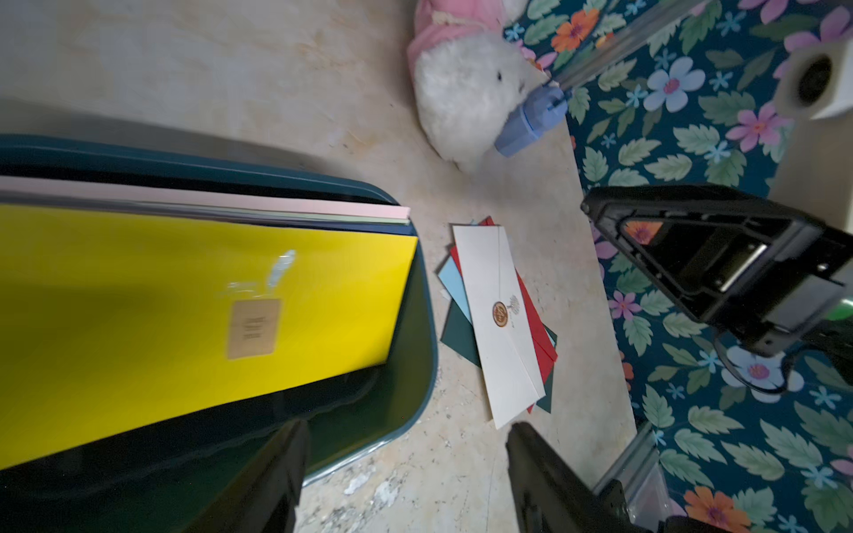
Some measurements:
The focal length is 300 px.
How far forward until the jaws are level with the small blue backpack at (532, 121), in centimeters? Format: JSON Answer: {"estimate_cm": 39.8}
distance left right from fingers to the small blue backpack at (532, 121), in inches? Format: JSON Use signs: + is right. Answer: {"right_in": 6.6}
